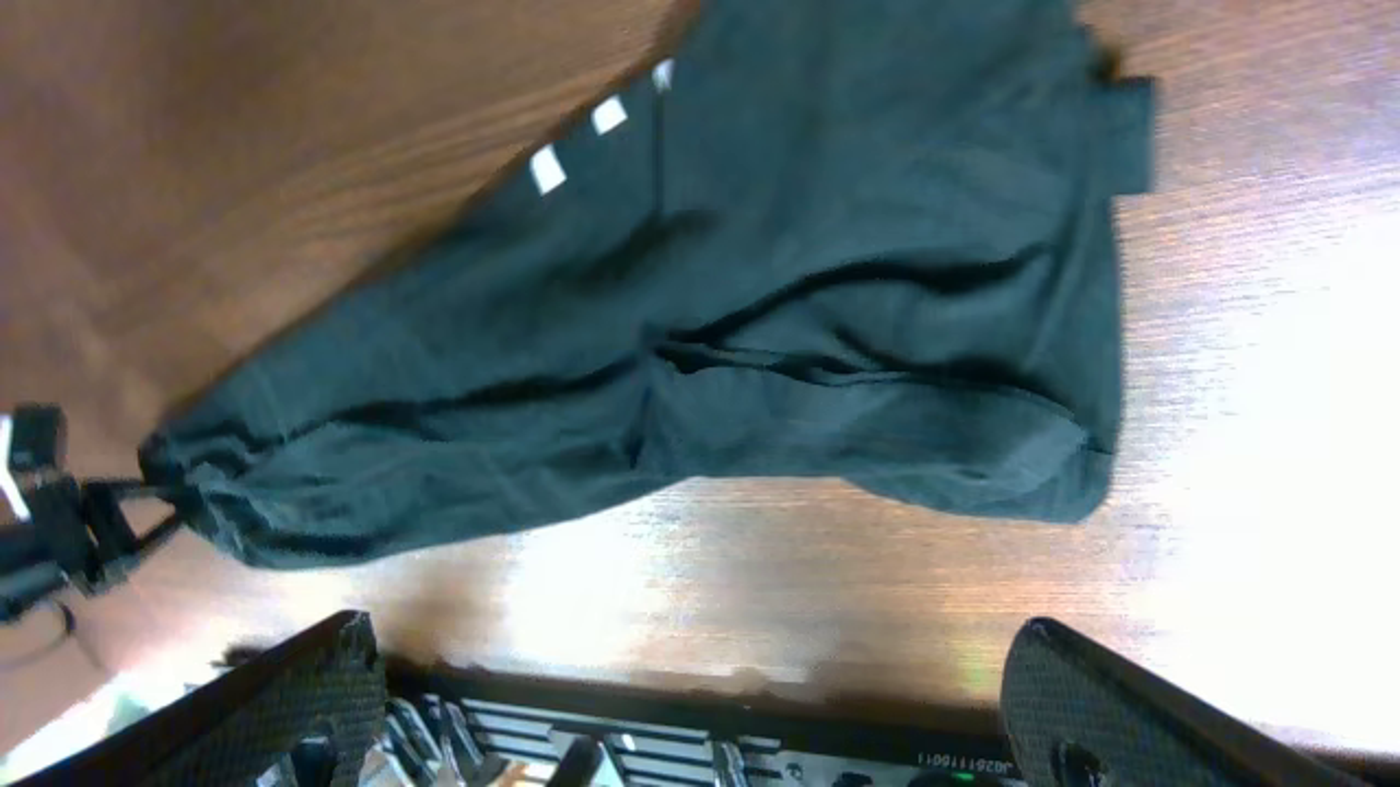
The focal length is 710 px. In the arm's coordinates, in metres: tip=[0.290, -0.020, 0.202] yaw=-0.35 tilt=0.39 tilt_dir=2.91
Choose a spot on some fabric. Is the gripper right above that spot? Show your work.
Fabric: at (795, 294)
Spot straight below the gripper: (907, 253)
Offset right in the picture ≈ -0.042 m
Offset up in the picture ≈ -0.023 m
Picture right, in the arm's axes = (cos(yaw), sin(yaw)) = (cos(-0.35), sin(-0.35)) = (0.939, -0.343)
Picture up, in the arm's axes = (-sin(yaw), cos(yaw)) = (0.343, 0.939)
Move = offset right × picture right + offset up × picture up = -0.042 × (0.939, -0.343) + (-0.023) × (0.343, 0.939) = (-0.047, -0.007) m
Target = tip + move = (0.290, -0.020) + (-0.047, -0.007) = (0.243, -0.027) m
Length of the move = √((-0.047)² + (-0.007)²) = 0.048 m
Lined up (within 0.02 m)? 0.048 ≥ 0.02, so no
